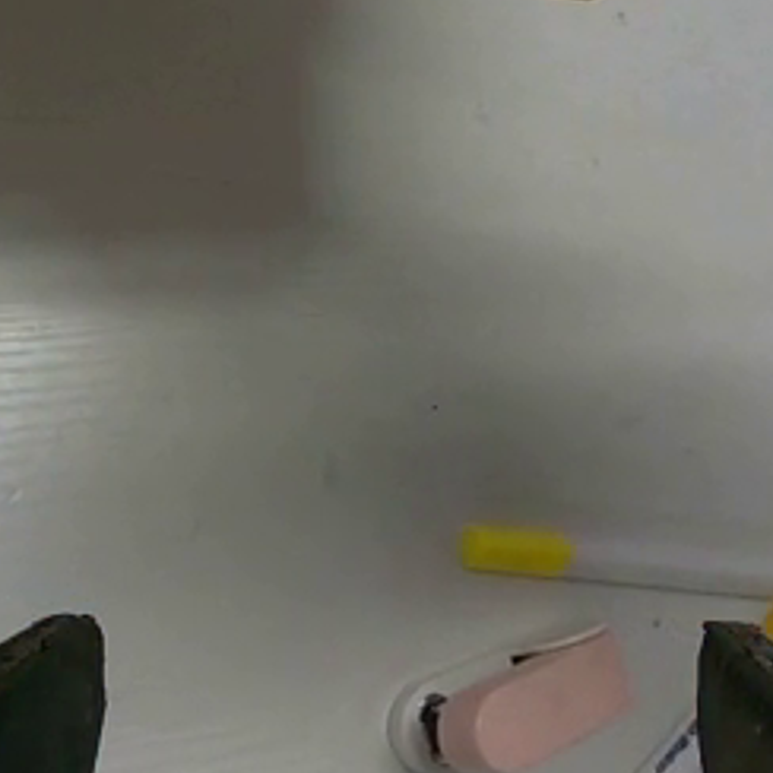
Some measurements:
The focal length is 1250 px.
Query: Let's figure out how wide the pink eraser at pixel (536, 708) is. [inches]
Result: Approximately 1.0 inches.
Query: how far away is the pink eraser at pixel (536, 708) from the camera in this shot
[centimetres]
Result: Approximately 31.7 centimetres.
